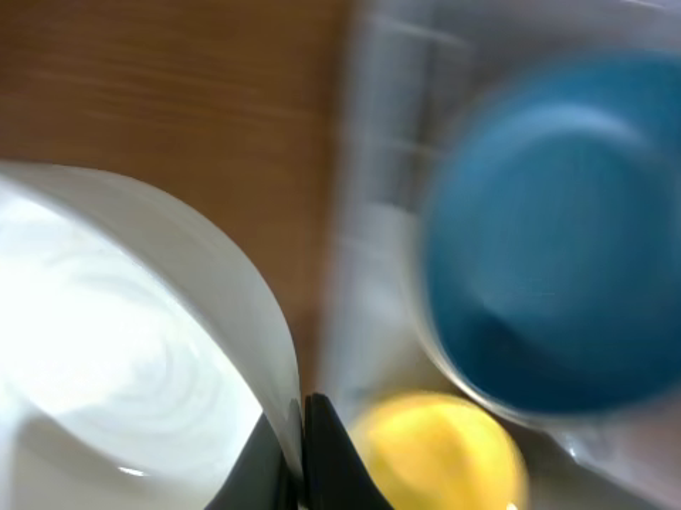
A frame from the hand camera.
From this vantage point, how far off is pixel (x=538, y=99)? 26.7cm
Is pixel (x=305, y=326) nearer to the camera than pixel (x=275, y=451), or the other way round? Pixel (x=275, y=451)
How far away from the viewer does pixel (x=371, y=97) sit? 30.6cm
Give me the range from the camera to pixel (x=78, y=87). 26.7cm
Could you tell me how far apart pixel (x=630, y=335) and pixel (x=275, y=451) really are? 30.4cm
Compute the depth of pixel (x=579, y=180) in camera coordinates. 30.0cm
